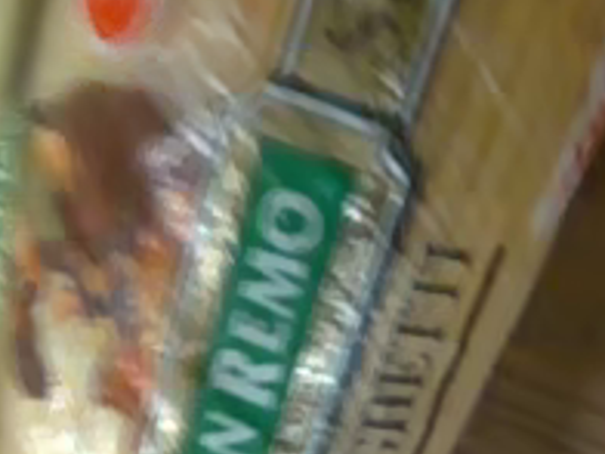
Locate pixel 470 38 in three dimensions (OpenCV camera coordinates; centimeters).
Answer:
(1.9, -2.1, 11.6)

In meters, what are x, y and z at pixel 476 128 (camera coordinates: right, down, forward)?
(0.021, -0.012, 0.121)

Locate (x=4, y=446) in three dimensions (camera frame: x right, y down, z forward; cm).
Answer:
(-5.1, 3.8, 17.3)

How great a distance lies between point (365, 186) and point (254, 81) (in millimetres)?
18

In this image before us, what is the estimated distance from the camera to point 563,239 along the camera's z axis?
0.478 feet

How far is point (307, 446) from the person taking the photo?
0.137 metres

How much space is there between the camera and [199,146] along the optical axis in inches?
5.15

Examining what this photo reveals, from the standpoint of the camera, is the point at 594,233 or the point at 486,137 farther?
the point at 594,233

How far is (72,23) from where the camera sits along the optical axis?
0.142 metres

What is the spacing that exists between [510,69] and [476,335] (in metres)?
0.038

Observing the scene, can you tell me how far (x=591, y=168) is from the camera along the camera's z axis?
141mm

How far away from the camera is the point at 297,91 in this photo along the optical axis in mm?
122

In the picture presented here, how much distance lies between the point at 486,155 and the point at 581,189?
2.6 centimetres

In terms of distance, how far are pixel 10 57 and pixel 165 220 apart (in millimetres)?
38

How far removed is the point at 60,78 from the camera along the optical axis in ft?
0.477

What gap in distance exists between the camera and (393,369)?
0.133 meters

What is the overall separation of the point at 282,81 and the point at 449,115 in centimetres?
2.0

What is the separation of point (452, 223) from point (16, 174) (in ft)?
0.230

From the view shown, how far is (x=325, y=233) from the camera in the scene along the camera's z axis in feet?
0.413
